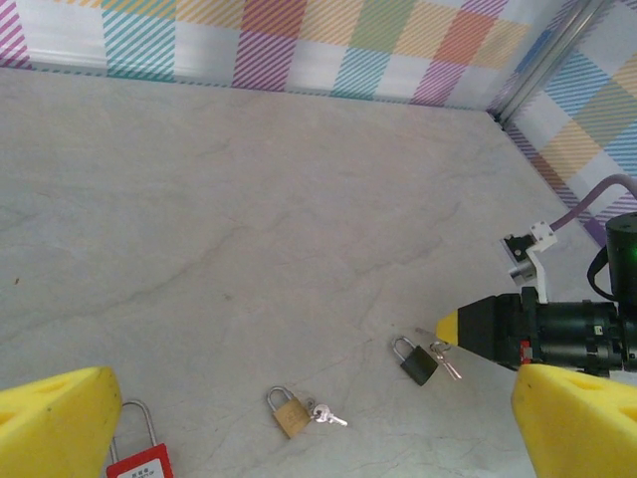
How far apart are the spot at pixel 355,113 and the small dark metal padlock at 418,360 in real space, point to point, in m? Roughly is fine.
0.43 m
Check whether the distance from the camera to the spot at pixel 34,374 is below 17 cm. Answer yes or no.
no
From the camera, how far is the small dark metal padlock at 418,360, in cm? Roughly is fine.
39 cm
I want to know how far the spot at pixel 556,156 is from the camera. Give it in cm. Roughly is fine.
78 cm
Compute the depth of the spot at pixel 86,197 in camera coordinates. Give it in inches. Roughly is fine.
16 in
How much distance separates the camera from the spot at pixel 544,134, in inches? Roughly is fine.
32 in
